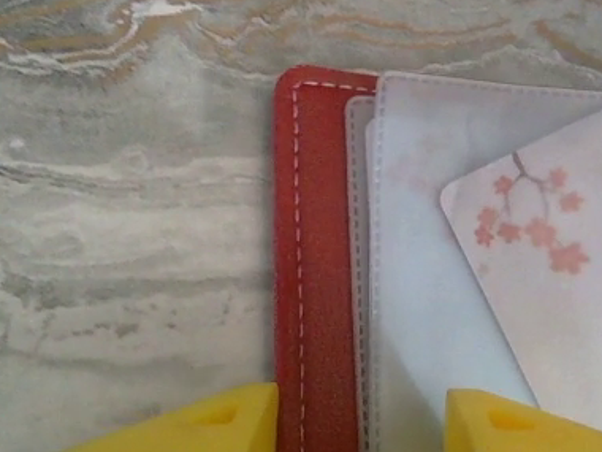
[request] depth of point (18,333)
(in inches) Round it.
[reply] 4
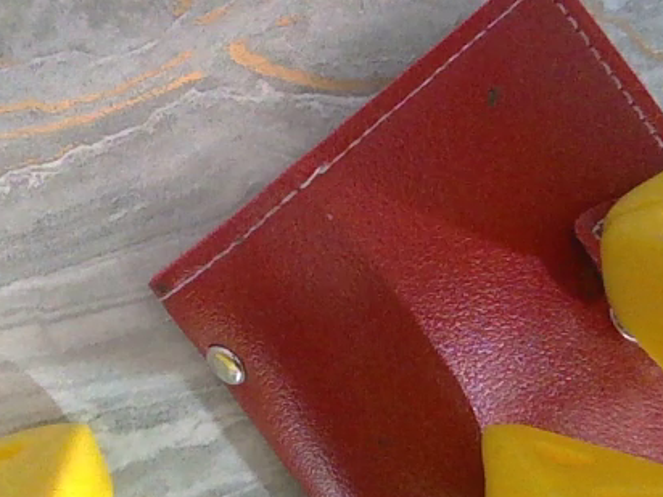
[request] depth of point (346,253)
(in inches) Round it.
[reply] 4
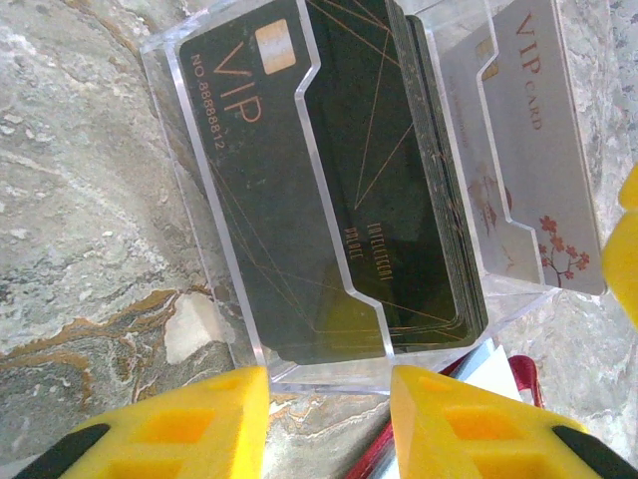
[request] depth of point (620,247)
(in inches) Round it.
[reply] 3
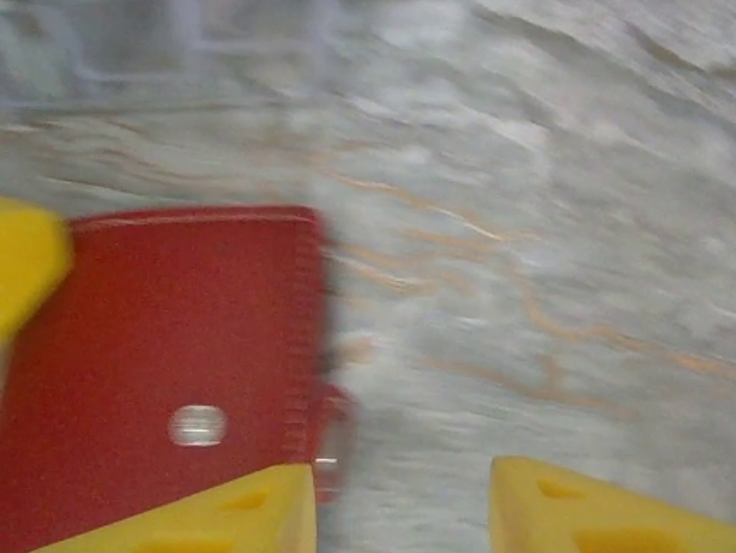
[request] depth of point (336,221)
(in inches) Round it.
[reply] 7
